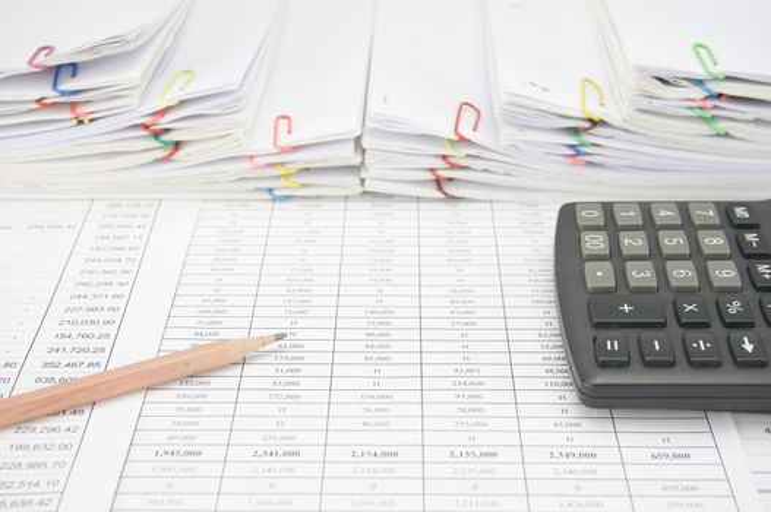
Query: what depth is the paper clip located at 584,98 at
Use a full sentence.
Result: Relative to the camera, the paper clip located at 584,98 sits at a depth of 66.4 centimeters.
